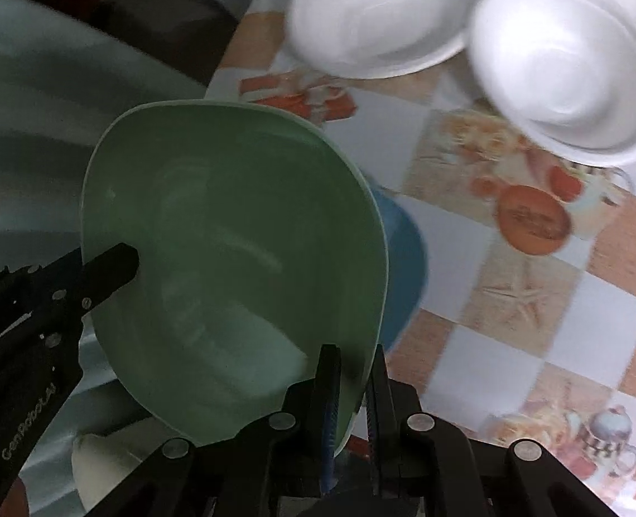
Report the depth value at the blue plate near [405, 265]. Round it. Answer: Around 20 cm.
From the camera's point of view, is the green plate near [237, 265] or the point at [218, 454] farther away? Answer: My answer is the green plate near [237, 265].
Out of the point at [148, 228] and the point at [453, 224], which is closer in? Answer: Should be the point at [148, 228].
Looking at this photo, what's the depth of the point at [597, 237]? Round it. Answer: Estimated at 15 cm.
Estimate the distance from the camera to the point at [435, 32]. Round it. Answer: Looks like 19 cm.
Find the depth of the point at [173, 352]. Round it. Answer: Roughly 17 cm.
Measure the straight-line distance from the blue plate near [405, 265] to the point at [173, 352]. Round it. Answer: Roughly 14 cm in a straight line.
